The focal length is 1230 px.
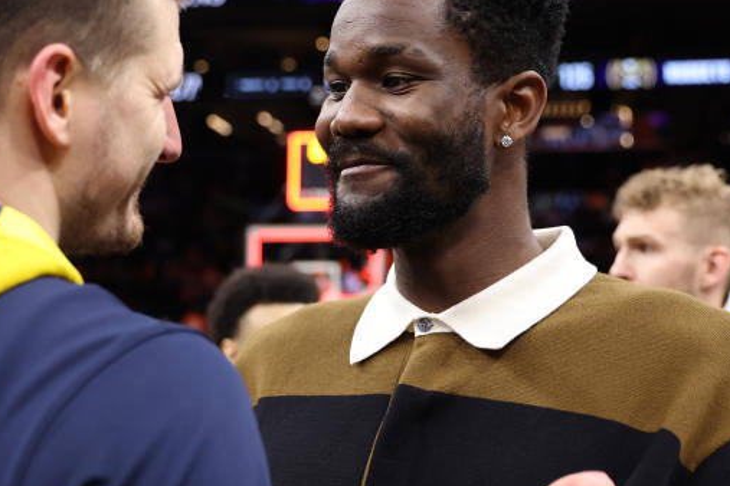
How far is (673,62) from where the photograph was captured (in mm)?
20484

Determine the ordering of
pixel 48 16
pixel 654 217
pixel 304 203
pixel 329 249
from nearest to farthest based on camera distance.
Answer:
pixel 48 16
pixel 654 217
pixel 304 203
pixel 329 249

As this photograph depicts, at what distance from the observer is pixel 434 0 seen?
178 cm

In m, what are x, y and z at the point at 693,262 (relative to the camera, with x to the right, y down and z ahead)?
(1.00, 0.06, 3.84)

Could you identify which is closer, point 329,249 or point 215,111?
point 329,249

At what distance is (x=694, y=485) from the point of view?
59.3 inches

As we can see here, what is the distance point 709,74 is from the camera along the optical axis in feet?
66.6

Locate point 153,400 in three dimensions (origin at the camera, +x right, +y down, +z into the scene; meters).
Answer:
(-0.15, 0.11, 0.87)

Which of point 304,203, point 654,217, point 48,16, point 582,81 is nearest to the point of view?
point 48,16

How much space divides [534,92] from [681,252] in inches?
84.4

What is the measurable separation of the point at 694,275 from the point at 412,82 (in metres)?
2.29

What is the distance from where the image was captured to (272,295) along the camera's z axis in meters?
4.64

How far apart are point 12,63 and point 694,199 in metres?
3.16

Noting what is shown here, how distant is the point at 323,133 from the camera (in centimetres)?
183

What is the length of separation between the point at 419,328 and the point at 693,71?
19.5 m

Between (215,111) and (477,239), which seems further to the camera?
(215,111)

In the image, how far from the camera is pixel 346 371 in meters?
1.78

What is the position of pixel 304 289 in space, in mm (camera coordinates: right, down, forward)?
(-232, 180, 4714)

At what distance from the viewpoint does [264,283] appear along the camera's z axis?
4.68 metres

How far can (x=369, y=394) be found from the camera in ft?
5.63

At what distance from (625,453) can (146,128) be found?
29.3 inches

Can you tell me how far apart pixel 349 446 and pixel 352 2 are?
0.66 meters
